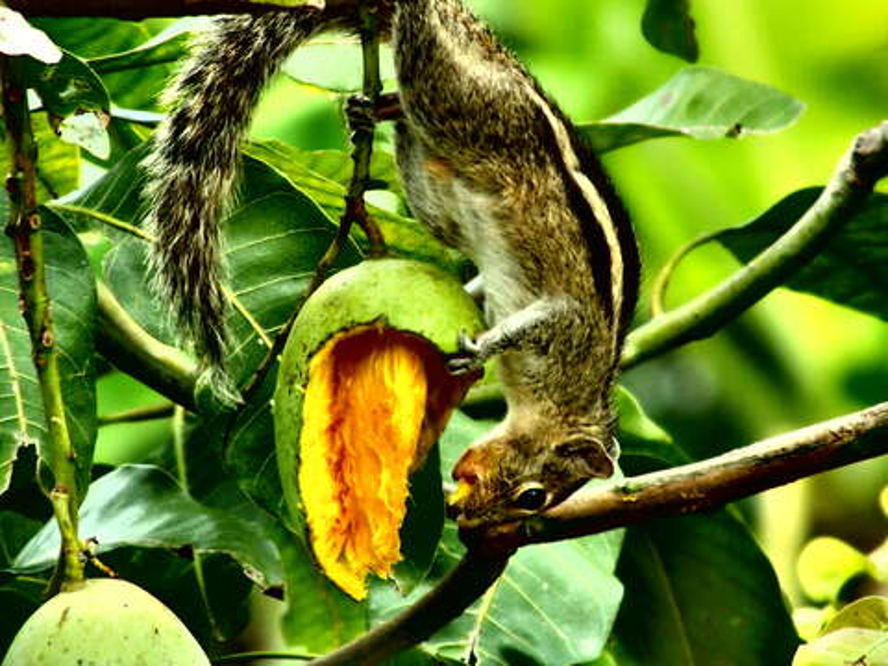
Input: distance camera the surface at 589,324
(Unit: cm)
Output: 87.8 cm
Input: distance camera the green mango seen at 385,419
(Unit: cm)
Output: 67.4 cm
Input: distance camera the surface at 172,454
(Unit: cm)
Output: 93.3 cm
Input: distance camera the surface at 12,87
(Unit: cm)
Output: 65.6 cm
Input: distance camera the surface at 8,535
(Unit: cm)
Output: 91.5 cm
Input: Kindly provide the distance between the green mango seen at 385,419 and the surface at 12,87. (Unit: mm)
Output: 135 mm
